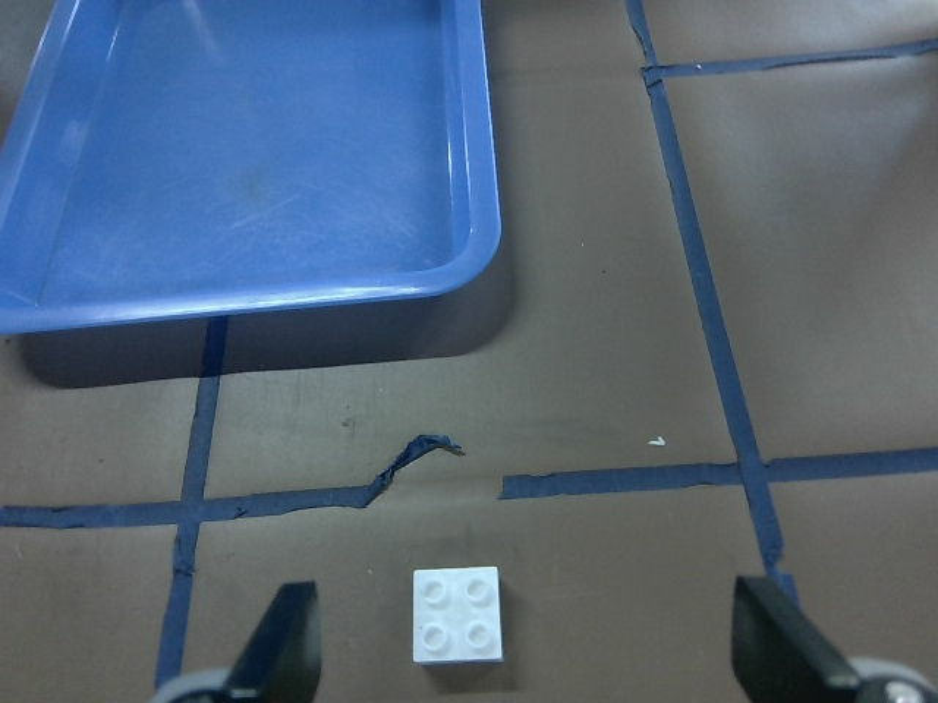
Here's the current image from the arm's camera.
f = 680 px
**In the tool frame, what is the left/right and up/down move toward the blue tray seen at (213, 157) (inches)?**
5.7 inches to the left, then 5.3 inches up

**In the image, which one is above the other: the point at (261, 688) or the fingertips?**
the fingertips

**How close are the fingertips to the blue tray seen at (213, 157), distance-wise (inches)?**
11.3 inches

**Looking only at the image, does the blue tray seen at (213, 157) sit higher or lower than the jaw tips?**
higher

